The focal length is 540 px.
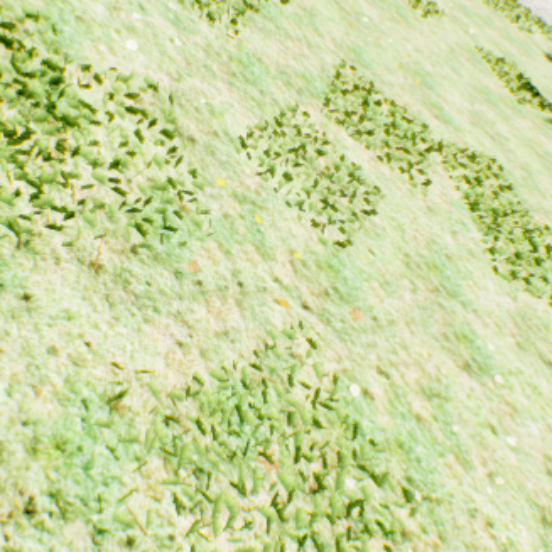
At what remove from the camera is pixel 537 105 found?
417 inches

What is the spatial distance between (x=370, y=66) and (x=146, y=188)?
15.2 ft

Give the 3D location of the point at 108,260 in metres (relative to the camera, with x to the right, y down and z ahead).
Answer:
(-0.99, -0.10, 3.16)

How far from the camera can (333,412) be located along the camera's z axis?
11.7 ft

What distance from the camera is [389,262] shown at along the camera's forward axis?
4804mm

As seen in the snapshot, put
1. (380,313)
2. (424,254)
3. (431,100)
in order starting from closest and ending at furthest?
1. (380,313)
2. (424,254)
3. (431,100)

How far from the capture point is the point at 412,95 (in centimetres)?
727

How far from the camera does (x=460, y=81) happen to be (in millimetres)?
8754

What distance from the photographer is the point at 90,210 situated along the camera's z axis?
321 centimetres

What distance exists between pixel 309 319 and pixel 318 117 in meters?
2.54

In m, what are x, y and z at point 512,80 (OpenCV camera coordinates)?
(4.63, -3.89, 10.50)

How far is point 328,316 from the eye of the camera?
3999 mm

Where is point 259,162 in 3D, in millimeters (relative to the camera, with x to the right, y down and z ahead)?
(-149, -974, 4496)

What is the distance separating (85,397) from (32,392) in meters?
0.25

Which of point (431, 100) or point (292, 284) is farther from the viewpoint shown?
point (431, 100)

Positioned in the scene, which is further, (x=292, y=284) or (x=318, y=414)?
(x=292, y=284)

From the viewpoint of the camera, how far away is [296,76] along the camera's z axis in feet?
18.7

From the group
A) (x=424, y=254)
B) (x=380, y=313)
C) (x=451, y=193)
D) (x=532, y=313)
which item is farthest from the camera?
(x=451, y=193)

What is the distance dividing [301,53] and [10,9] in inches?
130

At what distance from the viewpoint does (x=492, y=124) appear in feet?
27.8

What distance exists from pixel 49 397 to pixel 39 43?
2649 mm

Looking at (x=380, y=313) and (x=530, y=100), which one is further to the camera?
(x=530, y=100)

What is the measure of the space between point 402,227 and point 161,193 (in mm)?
2561
